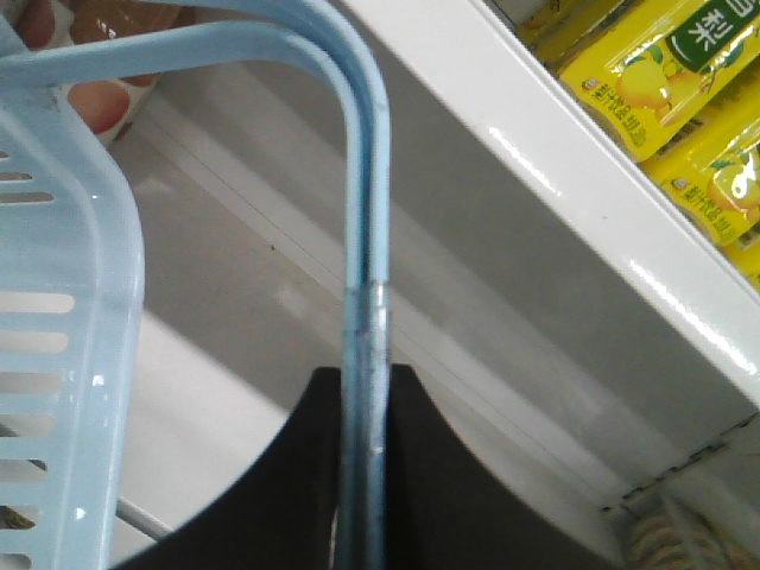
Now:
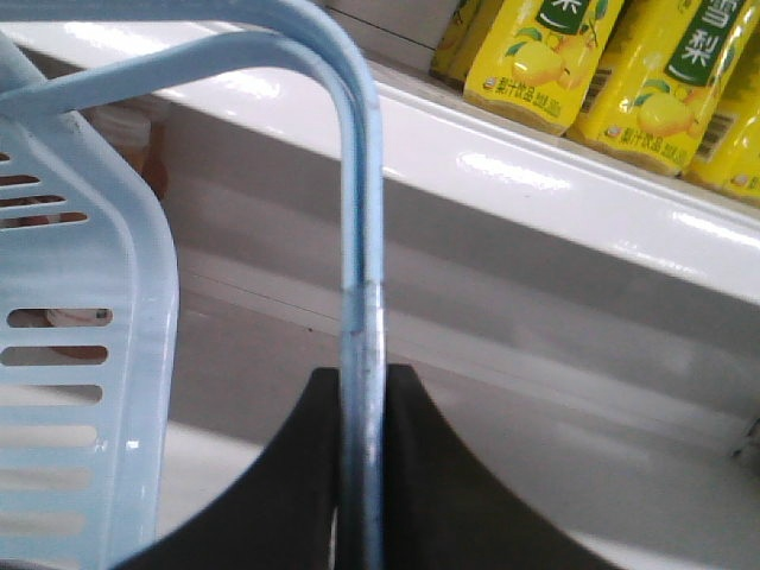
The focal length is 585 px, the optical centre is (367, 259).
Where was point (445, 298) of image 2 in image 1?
[416, 271]
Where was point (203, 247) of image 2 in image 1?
[200, 122]
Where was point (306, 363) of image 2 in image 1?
[261, 281]
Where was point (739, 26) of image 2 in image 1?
out of view
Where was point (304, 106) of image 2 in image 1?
[432, 22]
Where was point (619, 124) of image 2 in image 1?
[689, 179]
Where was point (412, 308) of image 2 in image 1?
hidden
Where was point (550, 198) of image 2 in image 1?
[626, 228]
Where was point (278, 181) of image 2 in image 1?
[306, 88]
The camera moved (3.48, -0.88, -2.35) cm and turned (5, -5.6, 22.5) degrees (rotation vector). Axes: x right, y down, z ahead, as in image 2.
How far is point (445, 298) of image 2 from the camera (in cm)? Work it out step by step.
Match in image 1: (416, 271)
Lens distortion: small
With the camera's turn undone = (416, 271) rotated by (-5, 5.6, -22.5) degrees = (484, 290)
Shift in x = 484 - 445 = 39 px
Pixels from centre = 484 - 367 = 117 px
Depth = (focal length * move right - pixels from centre * move ahead) / shift = (585 * 3.48 - 117 * (-2.35)) / 39 = (2035.8 - (-274.95)) / 39 = 2310.75 / 39 = 59.2 cm
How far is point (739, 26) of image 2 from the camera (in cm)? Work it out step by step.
Match in image 1: out of view, so can't triangulate
Depth by eye ~ 29.4 cm
